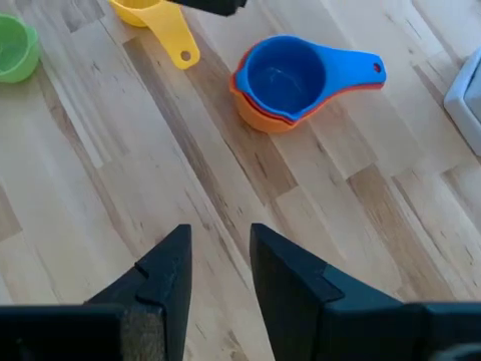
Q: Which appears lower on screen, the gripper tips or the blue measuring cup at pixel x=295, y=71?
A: the gripper tips
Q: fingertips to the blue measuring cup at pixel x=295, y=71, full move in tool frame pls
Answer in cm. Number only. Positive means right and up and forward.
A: (+8.8, +4.5, +24.3)
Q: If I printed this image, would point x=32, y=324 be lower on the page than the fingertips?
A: yes
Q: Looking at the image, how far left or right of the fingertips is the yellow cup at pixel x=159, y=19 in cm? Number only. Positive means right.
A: -4.5
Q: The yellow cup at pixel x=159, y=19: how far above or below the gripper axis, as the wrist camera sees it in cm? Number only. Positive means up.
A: +9.3
